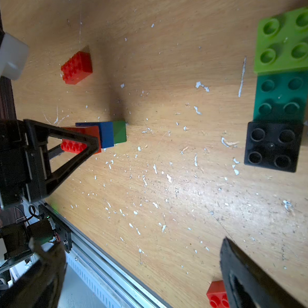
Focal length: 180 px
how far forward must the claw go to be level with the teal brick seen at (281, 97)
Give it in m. about 0.070 meters
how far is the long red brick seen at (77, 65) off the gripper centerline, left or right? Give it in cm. left 10.7 centimeters
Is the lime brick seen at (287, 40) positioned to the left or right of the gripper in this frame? right
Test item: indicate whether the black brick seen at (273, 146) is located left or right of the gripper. right
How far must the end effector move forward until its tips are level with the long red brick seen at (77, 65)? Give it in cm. about 26.3 centimeters
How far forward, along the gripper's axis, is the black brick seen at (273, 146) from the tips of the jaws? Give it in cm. about 4.8 centimeters
